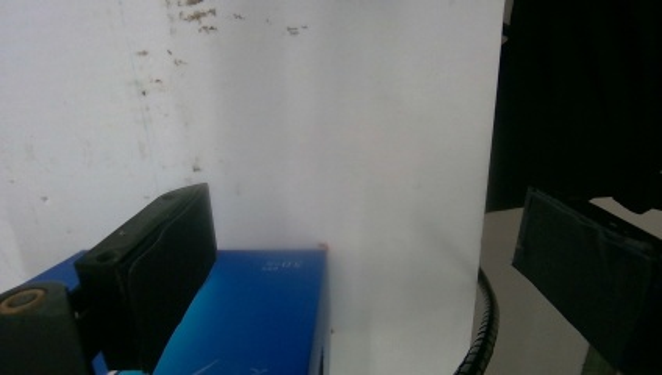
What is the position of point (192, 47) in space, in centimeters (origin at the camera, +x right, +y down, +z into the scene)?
(-11.3, -11.5, 27.5)

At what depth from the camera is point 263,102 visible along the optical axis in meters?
0.285

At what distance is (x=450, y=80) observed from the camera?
0.275 metres

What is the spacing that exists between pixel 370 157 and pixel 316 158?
0.048 meters

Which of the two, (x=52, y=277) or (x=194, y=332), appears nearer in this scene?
(x=194, y=332)

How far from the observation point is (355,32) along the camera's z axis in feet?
0.876

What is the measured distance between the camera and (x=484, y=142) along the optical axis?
0.947ft

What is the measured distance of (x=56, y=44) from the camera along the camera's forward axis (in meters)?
0.279

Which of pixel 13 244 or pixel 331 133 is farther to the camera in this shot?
pixel 13 244

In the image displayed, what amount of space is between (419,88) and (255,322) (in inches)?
8.57

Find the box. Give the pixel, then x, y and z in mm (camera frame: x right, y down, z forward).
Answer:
[258,311], at (-51, 87, 238)

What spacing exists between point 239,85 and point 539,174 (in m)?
0.362

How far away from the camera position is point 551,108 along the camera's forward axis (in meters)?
0.387

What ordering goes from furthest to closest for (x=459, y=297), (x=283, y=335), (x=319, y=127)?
(x=459, y=297) > (x=319, y=127) > (x=283, y=335)

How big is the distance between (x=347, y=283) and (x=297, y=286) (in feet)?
0.269

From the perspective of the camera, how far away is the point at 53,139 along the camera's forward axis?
0.303 meters

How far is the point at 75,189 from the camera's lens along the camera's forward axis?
0.316m

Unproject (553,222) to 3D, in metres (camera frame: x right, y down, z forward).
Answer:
(0.054, 0.008, 0.082)
